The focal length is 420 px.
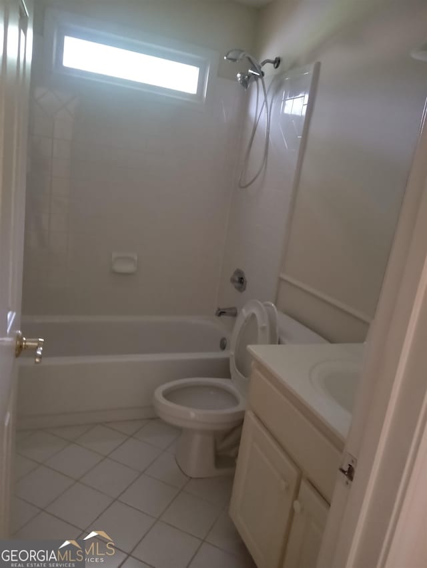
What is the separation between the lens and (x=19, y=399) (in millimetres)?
2195

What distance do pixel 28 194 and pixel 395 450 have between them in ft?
8.50

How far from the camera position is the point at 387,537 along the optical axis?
65cm

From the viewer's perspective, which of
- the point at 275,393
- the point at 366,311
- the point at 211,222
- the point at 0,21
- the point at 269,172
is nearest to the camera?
the point at 0,21

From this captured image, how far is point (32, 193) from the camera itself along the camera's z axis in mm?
2645

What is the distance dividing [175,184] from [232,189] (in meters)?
0.43

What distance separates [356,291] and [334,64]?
112 cm

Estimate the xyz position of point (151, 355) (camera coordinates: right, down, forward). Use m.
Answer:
(-0.36, 0.41, 2.46)

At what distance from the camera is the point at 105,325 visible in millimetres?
2967

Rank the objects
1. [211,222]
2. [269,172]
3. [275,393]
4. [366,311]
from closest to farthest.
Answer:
[275,393]
[366,311]
[269,172]
[211,222]

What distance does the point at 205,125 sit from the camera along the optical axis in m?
2.94

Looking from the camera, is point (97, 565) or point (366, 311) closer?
point (97, 565)

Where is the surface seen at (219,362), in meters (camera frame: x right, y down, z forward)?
(0.03, 0.47, 2.54)

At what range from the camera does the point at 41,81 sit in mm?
2523

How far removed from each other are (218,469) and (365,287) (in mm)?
1136

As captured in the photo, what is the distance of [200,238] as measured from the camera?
3.14m

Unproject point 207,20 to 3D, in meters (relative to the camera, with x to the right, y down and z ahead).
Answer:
(-0.04, -1.70, 2.74)

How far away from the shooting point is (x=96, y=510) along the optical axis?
1785 millimetres

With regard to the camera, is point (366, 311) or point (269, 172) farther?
point (269, 172)

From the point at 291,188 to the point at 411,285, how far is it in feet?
6.03

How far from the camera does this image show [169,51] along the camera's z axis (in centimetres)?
274

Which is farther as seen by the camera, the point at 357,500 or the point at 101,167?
the point at 101,167

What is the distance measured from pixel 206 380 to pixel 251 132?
1.71 metres
